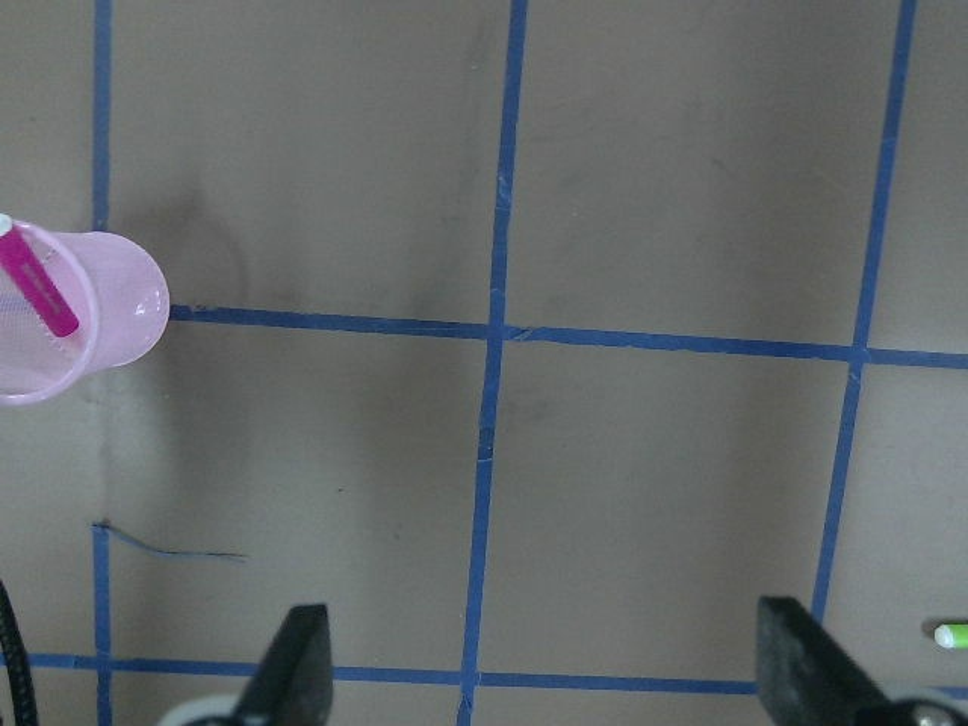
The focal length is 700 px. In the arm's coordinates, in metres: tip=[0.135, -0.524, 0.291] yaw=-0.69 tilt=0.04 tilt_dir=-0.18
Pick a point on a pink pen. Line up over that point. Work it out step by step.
Pink pen: at (35, 286)
Where the gripper would land: (490, 411)
Error right in the image ≈ -0.231 m
Error up in the image ≈ 0.084 m
Image right, in the arm's axes = (cos(yaw), sin(yaw)) = (cos(-0.69), sin(-0.69)) = (0.771, -0.637)
Image up, in the arm's axes = (-sin(yaw), cos(yaw)) = (0.637, 0.771)
Move = error right × image right + error up × image up = -0.231 × (0.771, -0.637) + 0.084 × (0.637, 0.771) = (-0.125, 0.212) m
Target = tip + move = (0.135, -0.524) + (-0.125, 0.212) = (0.010, -0.312) m
Distance to move = √((-0.125)² + 0.212²) = 0.246 m
Already lined up (within 0.02 m)? 0.246 ≥ 0.02, so no
